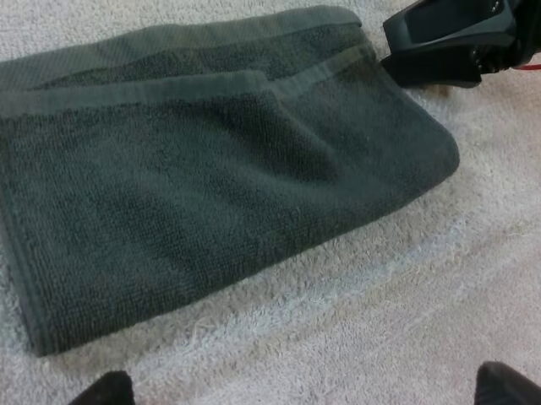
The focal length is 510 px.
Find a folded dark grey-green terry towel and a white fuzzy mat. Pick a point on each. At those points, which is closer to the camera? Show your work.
Folded dark grey-green terry towel: pixel (212, 169), depth ≈ 27.3 cm
White fuzzy mat: pixel (380, 321), depth ≈ 30.4 cm
Depths: 27.3 < 30.4
Closer: folded dark grey-green terry towel
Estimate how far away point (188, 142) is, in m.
0.273
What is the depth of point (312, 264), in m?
0.293
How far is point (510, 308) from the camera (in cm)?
35.8
